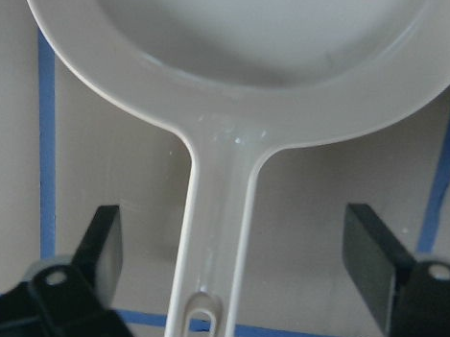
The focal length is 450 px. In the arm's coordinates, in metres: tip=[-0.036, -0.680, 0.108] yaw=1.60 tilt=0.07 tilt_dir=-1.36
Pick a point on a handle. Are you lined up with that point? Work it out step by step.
Handle: pixel (227, 158)
Where the gripper would land: (235, 173)
Offset right in the picture: about -0.004 m
Offset up in the picture: about 0.006 m
Picture right, in the arm's axes = (cos(yaw), sin(yaw)) = (cos(1.60), sin(1.60)) = (-0.029, 1.000)
Picture up, in the arm's axes = (-sin(yaw), cos(yaw)) = (-1.000, -0.029)
Move = offset right * picture right + offset up * picture up = -0.004 * (-0.029, 1.000) + 0.006 * (-1.000, -0.029) = (-0.006, -0.004) m
New position = tip + move = (-0.036, -0.680) + (-0.006, -0.004) = (-0.042, -0.684) m
Distance to move = sqrt((-0.006)^2 + (-0.004)^2) = 0.007 m
Lined up (within 0.02 m)? 0.007 < 0.02, so yes
